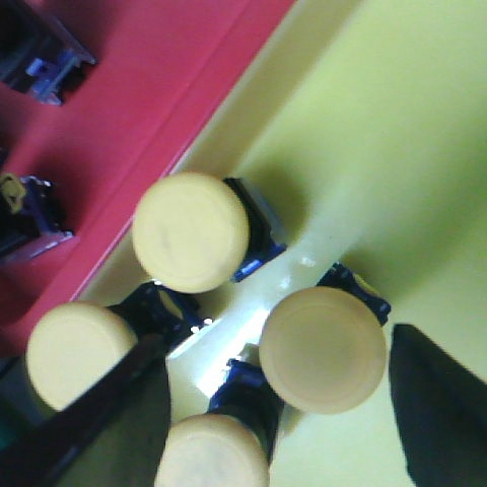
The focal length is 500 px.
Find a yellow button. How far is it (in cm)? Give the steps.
Position in the image: (322, 349)
Opposite edges: (294, 293), (351, 407)
Span in pixels = sqrt((351 - 294)^2 + (407 - 293)^2) = 127 px
Real span: about 3.6 cm
Depth = focal length * real span / span in pixels = 500 * 3.6 / 127 = 14.2 cm
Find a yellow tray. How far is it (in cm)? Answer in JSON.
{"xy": [419, 139], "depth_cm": 21.2}
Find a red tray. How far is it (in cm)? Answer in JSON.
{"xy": [172, 56], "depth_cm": 23.2}
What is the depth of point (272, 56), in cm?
21.1
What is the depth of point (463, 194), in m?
0.21
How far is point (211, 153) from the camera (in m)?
0.22
